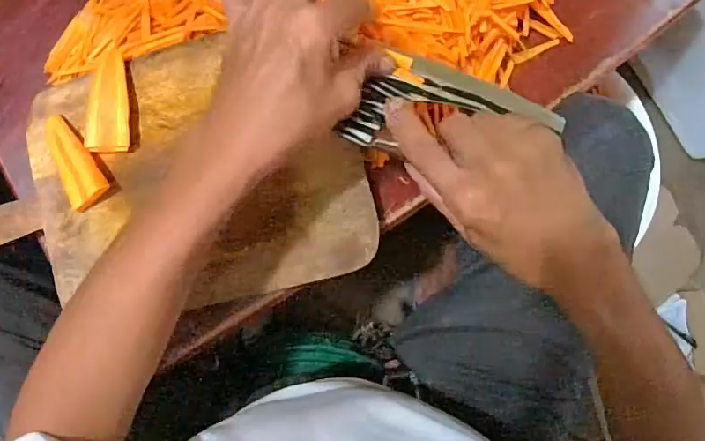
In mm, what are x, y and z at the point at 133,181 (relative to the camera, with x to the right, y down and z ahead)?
(-190, -35, 444)

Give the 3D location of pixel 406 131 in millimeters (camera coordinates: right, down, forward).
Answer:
(36, -58, 349)

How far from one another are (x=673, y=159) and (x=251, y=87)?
0.96 meters

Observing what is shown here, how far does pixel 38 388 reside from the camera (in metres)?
0.28

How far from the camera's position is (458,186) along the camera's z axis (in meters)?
0.31

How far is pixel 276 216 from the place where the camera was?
1.458 ft

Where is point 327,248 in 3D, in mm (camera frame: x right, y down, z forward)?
(-21, 24, 450)

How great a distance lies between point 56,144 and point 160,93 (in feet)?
0.35

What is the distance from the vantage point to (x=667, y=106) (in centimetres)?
92.8

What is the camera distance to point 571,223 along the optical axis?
1.049ft

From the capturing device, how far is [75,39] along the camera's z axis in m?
0.46

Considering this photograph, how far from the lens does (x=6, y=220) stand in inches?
17.16

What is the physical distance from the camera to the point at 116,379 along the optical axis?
296 mm

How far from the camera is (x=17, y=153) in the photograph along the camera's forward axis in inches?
18.20

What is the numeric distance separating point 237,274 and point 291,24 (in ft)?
0.74

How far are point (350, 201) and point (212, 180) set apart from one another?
16.8 cm
